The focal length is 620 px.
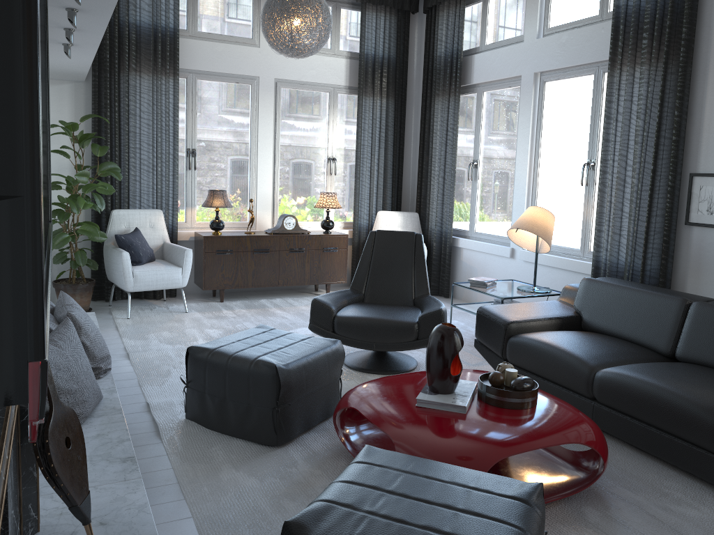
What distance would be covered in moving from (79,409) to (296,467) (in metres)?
0.90

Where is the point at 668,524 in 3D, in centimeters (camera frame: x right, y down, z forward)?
(110, 100, 218)

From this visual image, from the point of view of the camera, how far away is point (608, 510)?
2.26 meters

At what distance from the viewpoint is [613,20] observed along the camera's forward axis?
13.9 ft

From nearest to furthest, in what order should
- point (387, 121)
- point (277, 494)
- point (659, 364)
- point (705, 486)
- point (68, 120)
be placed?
point (277, 494) < point (705, 486) < point (659, 364) < point (68, 120) < point (387, 121)

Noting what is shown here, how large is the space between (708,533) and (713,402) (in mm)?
536

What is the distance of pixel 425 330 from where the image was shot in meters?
3.59

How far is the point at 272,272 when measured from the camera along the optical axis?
224 inches

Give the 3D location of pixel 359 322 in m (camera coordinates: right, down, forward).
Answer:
(0.01, 0.47, 3.65)

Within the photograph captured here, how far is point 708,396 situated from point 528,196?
9.58ft

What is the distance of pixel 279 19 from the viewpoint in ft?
14.0

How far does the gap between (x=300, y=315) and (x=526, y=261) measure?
1962 millimetres

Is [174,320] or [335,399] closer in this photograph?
[335,399]

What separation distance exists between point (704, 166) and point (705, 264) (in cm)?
60

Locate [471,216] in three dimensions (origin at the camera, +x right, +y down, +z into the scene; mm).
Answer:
(1106, -255, 5959)

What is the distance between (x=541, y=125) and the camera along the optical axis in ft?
16.7

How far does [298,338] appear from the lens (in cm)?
309

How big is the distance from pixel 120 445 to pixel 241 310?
2947 mm

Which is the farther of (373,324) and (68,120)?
(68,120)

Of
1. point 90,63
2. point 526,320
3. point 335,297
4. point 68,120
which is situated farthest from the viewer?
point 68,120

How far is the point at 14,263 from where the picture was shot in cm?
45

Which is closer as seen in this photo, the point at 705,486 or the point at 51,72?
the point at 705,486

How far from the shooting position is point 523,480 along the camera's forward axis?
246cm
